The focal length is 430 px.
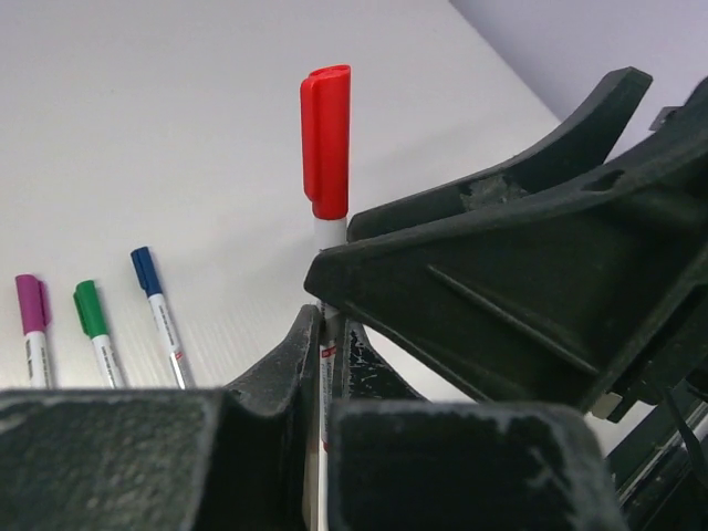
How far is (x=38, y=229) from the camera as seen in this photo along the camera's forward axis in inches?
11.93

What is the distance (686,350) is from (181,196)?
1.124 feet

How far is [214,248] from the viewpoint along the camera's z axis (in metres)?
0.339

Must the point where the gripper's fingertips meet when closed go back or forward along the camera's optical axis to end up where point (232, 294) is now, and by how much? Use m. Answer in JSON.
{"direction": "forward", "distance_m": 0.176}

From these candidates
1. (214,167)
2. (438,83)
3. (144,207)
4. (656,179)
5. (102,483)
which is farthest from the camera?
(438,83)

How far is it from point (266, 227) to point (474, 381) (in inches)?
10.93

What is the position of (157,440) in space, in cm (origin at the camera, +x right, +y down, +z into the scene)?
(-1.5, 1.3, 3.2)

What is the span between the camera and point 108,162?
349 millimetres

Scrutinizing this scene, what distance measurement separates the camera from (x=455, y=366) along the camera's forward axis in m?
0.118

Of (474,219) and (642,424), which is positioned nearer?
(474,219)

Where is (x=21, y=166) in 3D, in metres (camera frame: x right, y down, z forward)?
(-0.250, -0.077, 0.323)

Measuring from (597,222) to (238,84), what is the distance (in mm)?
424

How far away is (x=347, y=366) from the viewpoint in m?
0.094

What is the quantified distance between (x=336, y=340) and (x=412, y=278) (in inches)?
1.02

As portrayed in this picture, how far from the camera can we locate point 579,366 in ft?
0.347

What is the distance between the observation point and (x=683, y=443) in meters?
0.389

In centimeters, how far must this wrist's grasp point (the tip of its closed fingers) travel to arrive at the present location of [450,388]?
22.3

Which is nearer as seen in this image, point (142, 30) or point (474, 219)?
point (474, 219)

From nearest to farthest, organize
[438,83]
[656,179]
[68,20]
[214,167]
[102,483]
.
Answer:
[102,483] → [656,179] → [214,167] → [68,20] → [438,83]

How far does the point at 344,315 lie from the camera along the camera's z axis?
13.3 cm

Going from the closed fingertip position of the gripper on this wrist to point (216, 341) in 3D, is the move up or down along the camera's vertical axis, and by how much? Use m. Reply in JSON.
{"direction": "down", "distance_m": 0.032}

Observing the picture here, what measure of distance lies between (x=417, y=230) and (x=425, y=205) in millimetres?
58

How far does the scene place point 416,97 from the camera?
0.530 metres

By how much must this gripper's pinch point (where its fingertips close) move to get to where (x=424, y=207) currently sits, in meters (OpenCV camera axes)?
(0.027, -0.043, 0.020)

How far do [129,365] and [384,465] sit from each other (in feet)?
0.955

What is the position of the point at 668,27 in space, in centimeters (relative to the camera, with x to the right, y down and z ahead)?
(38.0, -29.0, 51.6)

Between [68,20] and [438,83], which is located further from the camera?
[438,83]
